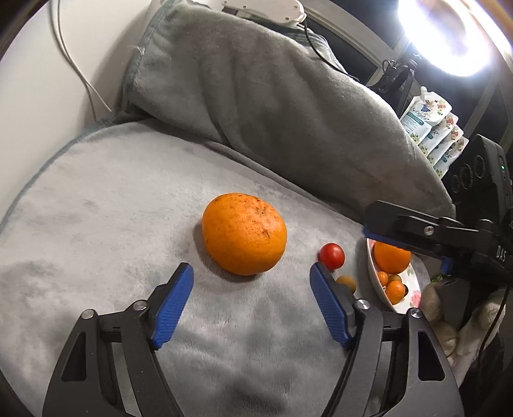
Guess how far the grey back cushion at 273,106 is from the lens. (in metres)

0.228 m.

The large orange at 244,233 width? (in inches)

Close to 2.7 in.

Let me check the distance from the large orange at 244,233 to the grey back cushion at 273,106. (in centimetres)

About 18.0 cm.

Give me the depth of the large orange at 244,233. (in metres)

Roughly 0.138 m.

